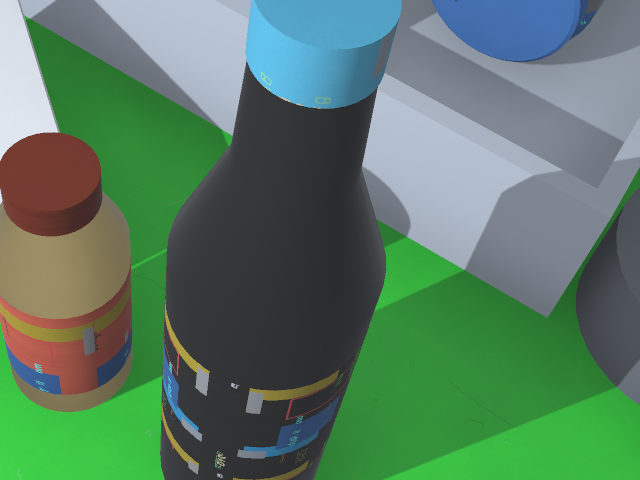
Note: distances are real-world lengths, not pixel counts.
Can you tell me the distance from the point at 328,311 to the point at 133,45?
255 mm

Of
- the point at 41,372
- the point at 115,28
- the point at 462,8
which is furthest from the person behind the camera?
the point at 462,8

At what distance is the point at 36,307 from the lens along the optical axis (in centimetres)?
33.0

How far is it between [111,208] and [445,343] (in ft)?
0.543

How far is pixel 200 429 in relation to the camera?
0.316 meters

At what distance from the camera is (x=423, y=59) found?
523 millimetres

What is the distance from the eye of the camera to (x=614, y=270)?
41.4 cm

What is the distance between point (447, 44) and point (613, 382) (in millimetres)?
197

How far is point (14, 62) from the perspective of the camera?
0.399 m

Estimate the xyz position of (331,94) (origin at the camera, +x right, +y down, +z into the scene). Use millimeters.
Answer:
(2, -29, 207)

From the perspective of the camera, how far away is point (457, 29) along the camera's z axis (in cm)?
52.2

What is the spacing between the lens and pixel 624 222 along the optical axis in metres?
0.422

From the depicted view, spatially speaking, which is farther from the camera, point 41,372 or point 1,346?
point 1,346

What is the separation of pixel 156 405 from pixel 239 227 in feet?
0.568

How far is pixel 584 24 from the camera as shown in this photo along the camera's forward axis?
501 mm

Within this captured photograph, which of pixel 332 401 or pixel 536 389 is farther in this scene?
pixel 536 389

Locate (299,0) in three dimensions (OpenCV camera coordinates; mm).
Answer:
(-4, -47, 203)
